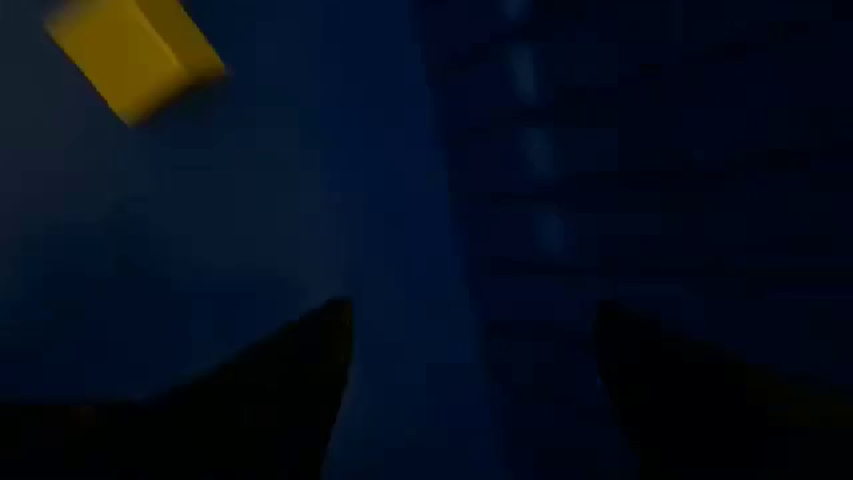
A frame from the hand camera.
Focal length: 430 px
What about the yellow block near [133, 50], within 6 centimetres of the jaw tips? nope
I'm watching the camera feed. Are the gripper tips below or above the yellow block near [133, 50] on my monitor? below
